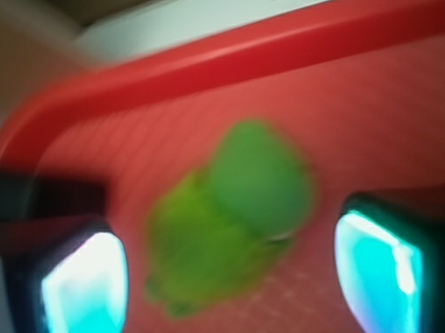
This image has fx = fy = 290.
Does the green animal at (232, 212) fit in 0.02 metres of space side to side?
nope

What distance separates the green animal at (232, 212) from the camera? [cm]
11.3 centimetres

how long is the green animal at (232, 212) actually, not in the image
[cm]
8.2 centimetres

